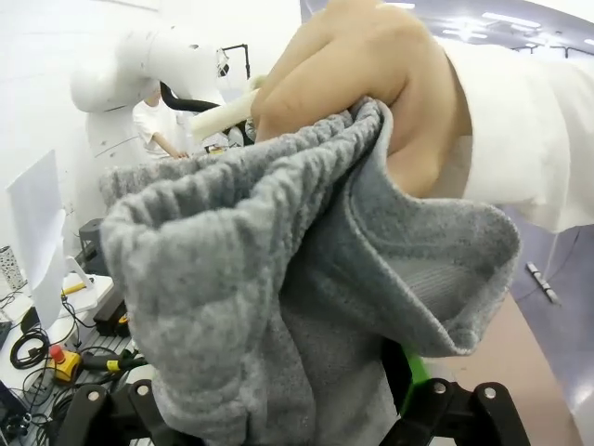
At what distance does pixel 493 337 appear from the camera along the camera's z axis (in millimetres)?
586

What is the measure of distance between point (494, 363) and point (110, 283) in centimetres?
108.7

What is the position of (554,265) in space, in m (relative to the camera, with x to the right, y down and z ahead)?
(2.143, 0.268, 2.213)

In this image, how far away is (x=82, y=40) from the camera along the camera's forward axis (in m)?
2.348

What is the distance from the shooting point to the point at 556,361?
4.591 ft

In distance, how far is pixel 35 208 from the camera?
0.684 metres

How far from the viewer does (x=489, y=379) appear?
1.622 feet

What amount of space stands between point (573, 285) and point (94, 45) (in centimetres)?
470.9

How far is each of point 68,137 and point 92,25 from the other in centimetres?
119.6

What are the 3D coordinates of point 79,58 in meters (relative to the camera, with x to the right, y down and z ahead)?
(-2.019, -1.623, 2.367)

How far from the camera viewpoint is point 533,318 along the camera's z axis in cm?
175.8

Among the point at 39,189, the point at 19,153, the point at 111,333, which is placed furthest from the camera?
the point at 19,153

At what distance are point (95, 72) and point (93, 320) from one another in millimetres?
679

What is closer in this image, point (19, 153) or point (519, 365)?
point (519, 365)

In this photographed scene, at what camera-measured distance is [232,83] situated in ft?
8.147

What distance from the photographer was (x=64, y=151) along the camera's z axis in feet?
7.942

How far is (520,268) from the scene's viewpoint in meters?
2.257

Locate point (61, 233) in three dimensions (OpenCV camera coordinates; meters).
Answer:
(-0.740, 0.002, 0.883)

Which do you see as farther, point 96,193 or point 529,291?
point 96,193

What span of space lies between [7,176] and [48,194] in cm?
175.2

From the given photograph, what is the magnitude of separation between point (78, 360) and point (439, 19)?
20.122 feet

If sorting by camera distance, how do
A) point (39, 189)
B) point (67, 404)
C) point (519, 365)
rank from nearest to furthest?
point (519, 365) → point (67, 404) → point (39, 189)
